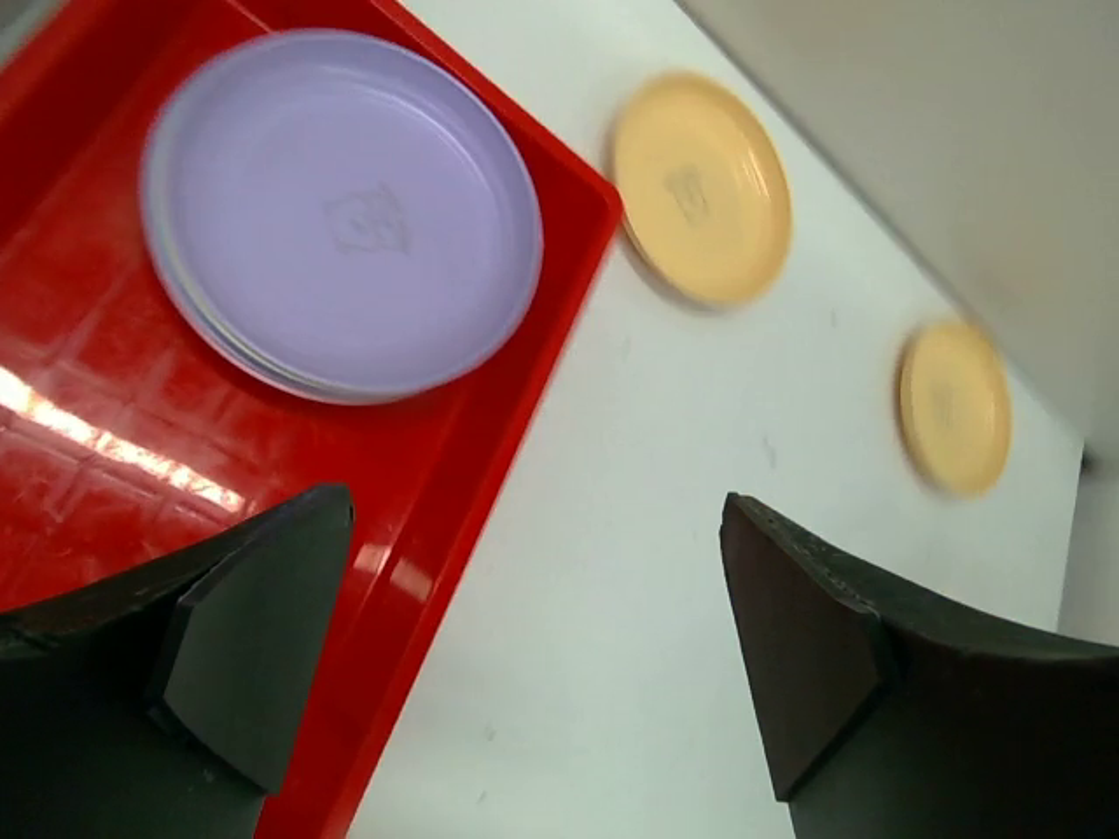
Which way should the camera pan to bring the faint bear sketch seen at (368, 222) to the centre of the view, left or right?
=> left
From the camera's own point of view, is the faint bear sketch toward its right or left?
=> left
